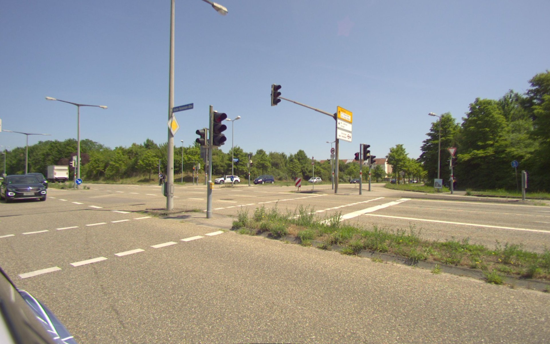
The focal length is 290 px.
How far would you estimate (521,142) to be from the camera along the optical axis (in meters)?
27.1

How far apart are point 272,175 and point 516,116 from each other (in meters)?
53.2

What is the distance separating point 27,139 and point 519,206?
67.4 metres

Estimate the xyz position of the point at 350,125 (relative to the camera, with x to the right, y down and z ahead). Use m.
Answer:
(6.28, -3.54, 22.62)

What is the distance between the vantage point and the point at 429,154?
4015cm

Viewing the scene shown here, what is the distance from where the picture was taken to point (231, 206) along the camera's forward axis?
13.4 metres

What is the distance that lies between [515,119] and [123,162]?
70.8m

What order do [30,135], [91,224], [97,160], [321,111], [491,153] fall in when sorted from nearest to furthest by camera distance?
[91,224] < [321,111] < [491,153] < [30,135] < [97,160]

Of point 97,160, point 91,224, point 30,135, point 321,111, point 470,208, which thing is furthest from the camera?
point 97,160

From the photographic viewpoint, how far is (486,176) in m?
30.0

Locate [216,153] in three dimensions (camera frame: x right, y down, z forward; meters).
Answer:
(-13.43, -4.21, 70.58)

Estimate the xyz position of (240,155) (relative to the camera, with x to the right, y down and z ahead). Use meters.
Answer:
(-6.66, -3.39, 63.27)

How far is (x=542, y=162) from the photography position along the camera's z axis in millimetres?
24151

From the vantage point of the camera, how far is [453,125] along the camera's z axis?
131 ft

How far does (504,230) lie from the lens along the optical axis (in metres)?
7.37

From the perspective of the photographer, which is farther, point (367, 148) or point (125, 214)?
point (367, 148)

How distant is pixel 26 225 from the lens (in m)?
8.64

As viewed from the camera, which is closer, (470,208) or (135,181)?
(470,208)

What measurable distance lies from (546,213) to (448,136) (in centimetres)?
3429

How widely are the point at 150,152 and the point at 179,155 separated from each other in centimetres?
809

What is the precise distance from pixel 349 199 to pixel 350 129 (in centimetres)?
771

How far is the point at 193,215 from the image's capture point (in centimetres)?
1058

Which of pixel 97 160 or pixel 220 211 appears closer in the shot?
pixel 220 211
